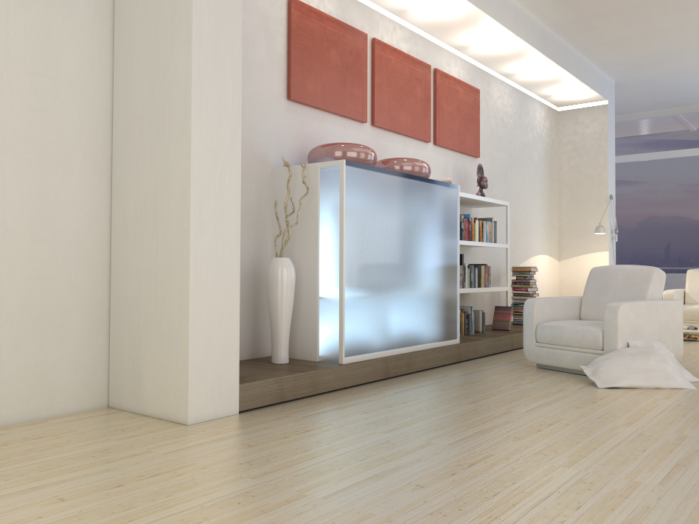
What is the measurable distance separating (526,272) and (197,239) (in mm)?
5186

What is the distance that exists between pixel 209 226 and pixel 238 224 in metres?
0.21

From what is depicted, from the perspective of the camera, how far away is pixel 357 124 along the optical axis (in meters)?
5.73

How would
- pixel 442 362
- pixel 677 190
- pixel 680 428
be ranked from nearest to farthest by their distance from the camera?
pixel 680 428
pixel 442 362
pixel 677 190

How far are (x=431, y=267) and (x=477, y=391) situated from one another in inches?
52.2

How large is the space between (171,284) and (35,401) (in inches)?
37.4

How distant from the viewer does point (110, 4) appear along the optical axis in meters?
3.81

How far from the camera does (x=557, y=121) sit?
969 centimetres

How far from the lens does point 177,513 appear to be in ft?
7.07

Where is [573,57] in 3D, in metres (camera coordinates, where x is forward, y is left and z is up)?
(8.12, -2.78, 2.55)

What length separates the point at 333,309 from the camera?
4.50m

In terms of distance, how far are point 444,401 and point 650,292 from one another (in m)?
2.27

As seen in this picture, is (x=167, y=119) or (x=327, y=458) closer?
(x=327, y=458)

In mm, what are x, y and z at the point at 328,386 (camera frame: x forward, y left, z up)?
(4266, 137, -811)

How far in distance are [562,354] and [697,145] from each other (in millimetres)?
13131

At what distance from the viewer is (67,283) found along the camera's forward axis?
360cm

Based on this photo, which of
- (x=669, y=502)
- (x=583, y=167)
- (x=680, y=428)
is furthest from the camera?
(x=583, y=167)

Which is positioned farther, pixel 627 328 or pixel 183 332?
pixel 627 328

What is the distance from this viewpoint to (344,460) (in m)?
2.77

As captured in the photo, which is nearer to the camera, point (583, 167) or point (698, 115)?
point (583, 167)

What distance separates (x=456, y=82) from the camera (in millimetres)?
7106

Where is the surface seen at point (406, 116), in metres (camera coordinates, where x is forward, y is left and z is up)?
(6.29, -0.55, 1.41)

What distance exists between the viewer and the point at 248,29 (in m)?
4.68
